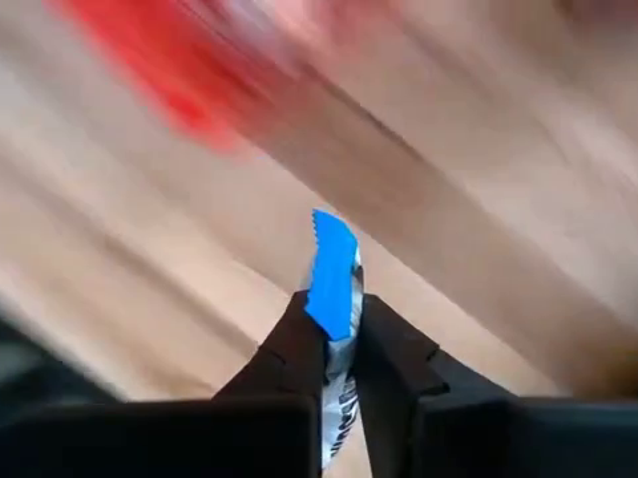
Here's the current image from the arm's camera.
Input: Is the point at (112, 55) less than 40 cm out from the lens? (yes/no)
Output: yes
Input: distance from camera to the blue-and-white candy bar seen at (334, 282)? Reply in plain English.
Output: The depth is 9.5 cm.
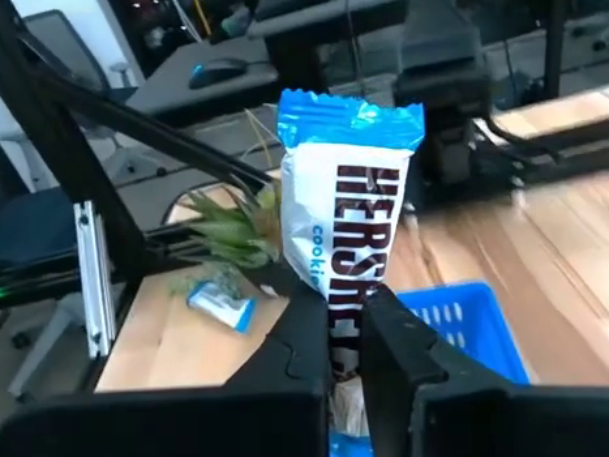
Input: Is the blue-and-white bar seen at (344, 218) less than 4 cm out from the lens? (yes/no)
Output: no
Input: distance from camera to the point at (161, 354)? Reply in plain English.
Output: The depth is 38.1 cm.
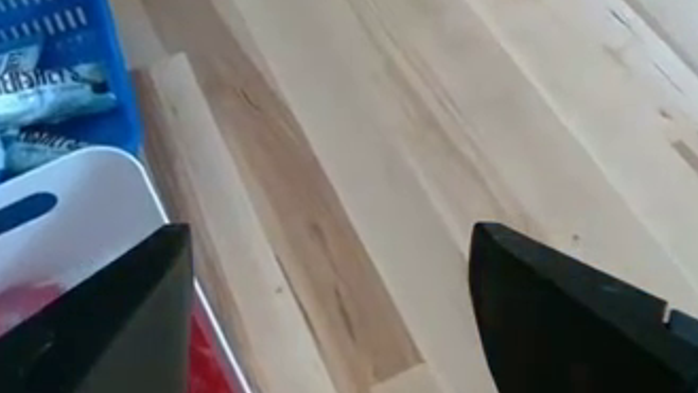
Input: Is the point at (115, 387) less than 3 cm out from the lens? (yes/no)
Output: no
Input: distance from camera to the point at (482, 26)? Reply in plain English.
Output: The depth is 43.2 cm.
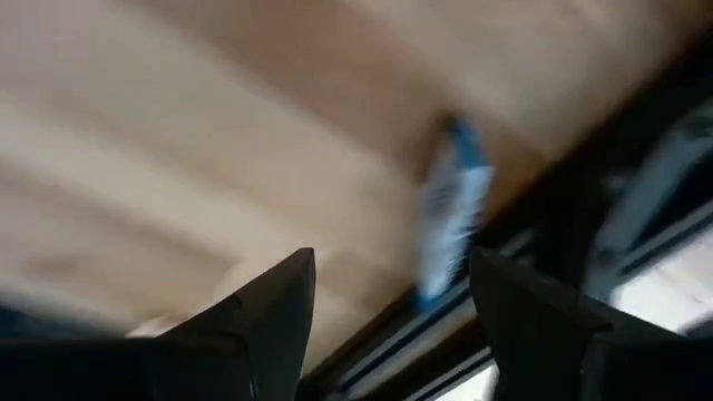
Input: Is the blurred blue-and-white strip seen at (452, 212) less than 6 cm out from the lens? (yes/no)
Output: no
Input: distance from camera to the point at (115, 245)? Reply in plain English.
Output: The depth is 17.9 cm.
